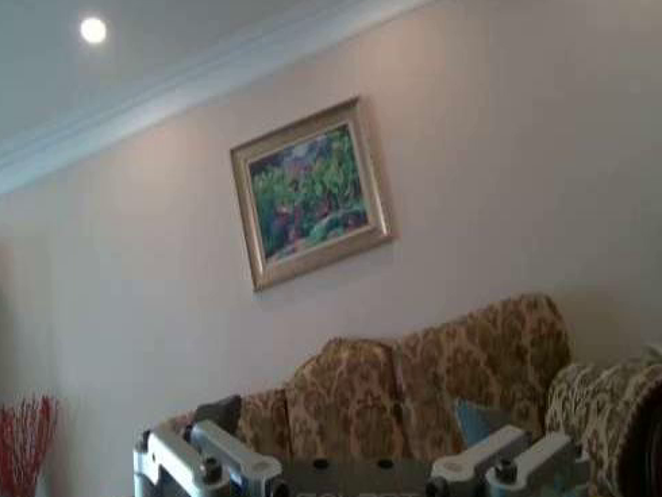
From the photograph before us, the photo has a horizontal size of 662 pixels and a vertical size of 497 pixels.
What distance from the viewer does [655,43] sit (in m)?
2.328

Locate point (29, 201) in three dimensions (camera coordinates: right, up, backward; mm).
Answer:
(-1932, 224, -2748)

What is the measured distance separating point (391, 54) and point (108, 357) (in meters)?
2.085

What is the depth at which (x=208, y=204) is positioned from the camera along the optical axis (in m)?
2.547

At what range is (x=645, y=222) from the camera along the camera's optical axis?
220.9 centimetres

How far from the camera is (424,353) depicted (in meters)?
1.981

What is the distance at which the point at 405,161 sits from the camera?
243.2 centimetres

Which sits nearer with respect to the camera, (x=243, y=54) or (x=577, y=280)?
(x=577, y=280)

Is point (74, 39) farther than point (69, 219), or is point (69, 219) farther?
point (69, 219)

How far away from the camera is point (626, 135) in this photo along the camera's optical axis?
228.6 cm

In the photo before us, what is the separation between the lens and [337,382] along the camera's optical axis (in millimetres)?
2031

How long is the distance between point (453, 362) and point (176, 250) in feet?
5.251

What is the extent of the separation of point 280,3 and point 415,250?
1.284 meters

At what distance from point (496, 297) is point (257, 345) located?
1269mm

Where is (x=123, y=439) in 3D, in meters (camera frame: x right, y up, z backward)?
(-1.156, -0.797, -2.384)

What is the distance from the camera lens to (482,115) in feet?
7.893

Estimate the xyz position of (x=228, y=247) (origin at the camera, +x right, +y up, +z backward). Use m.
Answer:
(-0.583, 0.003, -2.488)

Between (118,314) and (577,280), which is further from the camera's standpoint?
(118,314)

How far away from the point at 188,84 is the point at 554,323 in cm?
220.5

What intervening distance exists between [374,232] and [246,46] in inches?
44.31

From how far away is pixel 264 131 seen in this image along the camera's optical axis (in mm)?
2567
